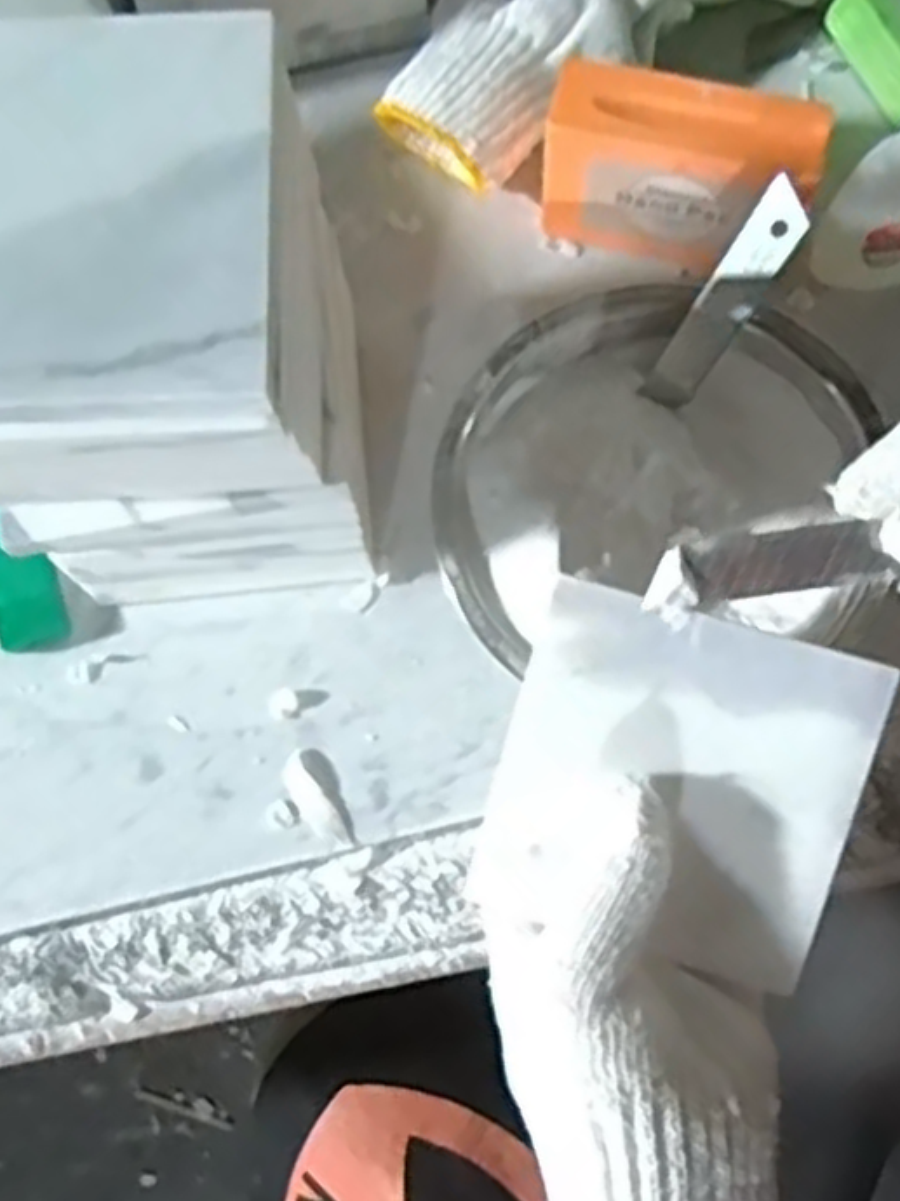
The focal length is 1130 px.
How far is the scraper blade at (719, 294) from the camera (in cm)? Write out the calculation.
Endpoints: (798, 193), (660, 405)
Physical size ≈ 8.2 cm
Size in pixels = √((798 - 660)² + (405 - 193)²) = 253 px
Depth = focal length × physical size / size in pixels = 1130 × 8.2 / 253 = 36.6 cm
